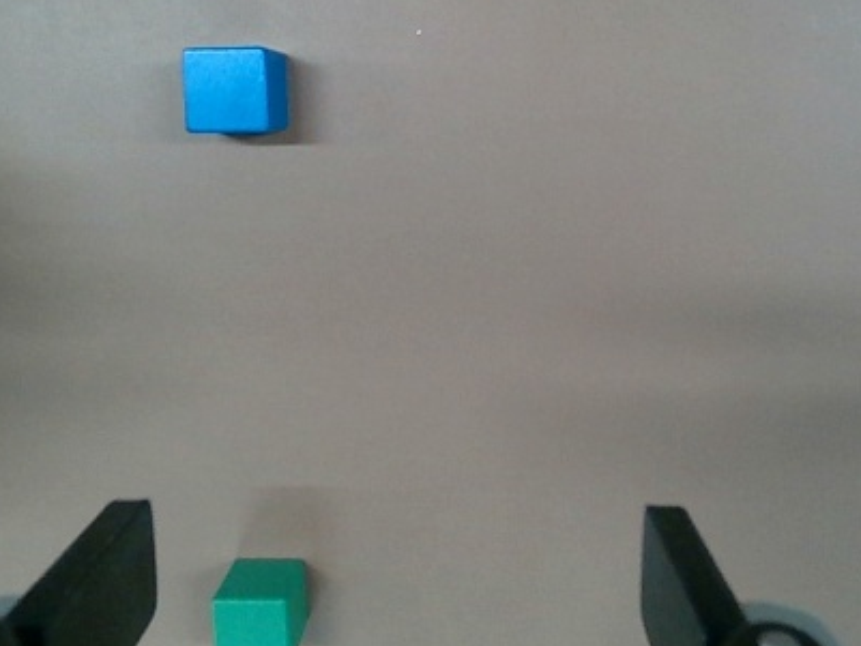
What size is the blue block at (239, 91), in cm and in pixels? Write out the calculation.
Real span ≈ 5.8 cm
Edges: (185, 91), (286, 91)
Span in the image = 286 - 185 = 101 px
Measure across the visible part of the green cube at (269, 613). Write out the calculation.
Real span ≈ 6.4 cm
Edges: (213, 613), (308, 613)
Span in the image = 308 - 213 = 95 px
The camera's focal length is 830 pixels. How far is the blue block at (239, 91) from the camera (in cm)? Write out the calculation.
Depth = focal length × real span / span in the image = 830 × 5.8 / 101 = 47.7 cm
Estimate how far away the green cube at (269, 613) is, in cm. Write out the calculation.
Depth = focal length × real span / span in the image = 830 × 6.4 / 95 = 55.9 cm
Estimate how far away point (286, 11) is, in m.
0.524
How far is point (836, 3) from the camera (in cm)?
51.3
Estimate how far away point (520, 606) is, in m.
0.576
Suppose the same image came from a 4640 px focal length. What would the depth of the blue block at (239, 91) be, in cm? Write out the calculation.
Depth = focal length × real span / span in the image = 4640 × 5.8 / 101 = 266.5 cm
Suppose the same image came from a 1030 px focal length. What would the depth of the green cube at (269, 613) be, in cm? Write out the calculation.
Depth = focal length × real span / span in the image = 1030 × 6.4 / 95 = 69.4 cm
